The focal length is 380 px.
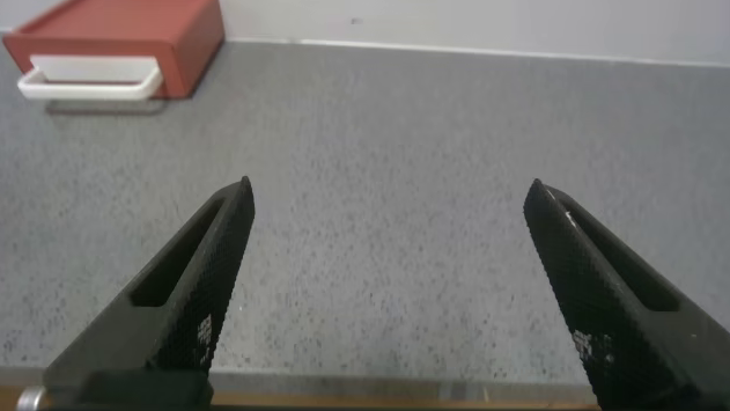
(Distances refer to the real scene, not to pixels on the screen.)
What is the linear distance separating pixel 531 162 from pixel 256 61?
17.33 inches

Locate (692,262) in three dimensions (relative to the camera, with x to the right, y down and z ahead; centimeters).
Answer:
(29.7, 5.1, 34.0)

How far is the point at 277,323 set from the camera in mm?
284

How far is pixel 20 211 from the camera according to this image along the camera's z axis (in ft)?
1.17

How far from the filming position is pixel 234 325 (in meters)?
0.28

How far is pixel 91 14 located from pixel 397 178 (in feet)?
1.55

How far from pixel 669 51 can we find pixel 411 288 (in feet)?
2.26

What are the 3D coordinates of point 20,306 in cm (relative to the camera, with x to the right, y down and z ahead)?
(-26.9, 7.9, 28.6)

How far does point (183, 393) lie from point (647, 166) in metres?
0.53

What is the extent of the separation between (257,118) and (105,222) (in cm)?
21.5

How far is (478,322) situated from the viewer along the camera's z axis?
0.949 ft

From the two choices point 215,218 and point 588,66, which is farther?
point 588,66

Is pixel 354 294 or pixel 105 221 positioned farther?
pixel 105 221

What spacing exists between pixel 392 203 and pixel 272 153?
0.513 ft

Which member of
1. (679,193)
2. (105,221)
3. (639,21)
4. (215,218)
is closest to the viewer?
(215,218)

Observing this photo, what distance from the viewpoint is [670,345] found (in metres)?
0.07

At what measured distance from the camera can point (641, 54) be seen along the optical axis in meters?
0.66

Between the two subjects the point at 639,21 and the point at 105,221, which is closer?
the point at 105,221

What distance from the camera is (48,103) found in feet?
1.62

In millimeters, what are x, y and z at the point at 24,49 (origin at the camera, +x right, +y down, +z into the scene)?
(-404, -186, 439)

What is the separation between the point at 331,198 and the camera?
38.3cm

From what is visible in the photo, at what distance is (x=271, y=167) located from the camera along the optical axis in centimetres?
41.7

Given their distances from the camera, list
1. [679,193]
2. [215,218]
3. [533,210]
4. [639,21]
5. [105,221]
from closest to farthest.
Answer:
[215,218] < [533,210] < [105,221] < [679,193] < [639,21]
